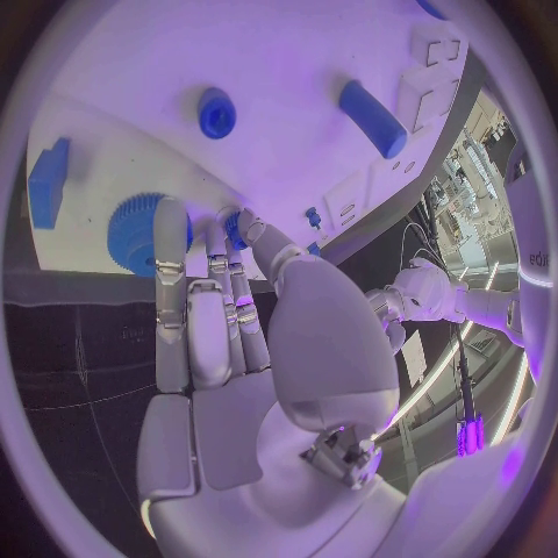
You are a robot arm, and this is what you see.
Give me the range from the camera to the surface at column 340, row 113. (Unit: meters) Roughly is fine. 0.08m
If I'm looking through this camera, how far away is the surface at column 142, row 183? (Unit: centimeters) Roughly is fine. 7cm
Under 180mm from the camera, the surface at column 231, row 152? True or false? true
